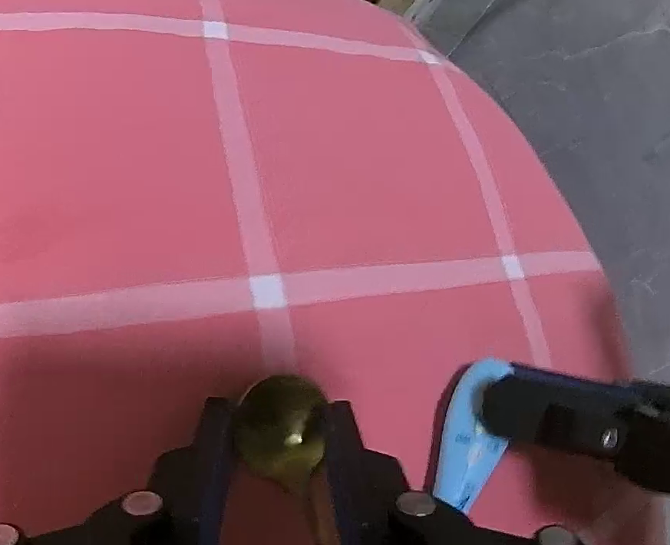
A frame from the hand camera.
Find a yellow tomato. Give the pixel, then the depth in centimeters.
I can't tell, because I don't see any yellow tomato.
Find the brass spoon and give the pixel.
column 281, row 428
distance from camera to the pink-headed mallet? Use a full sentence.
This image doesn't seem to have a pink-headed mallet in it.
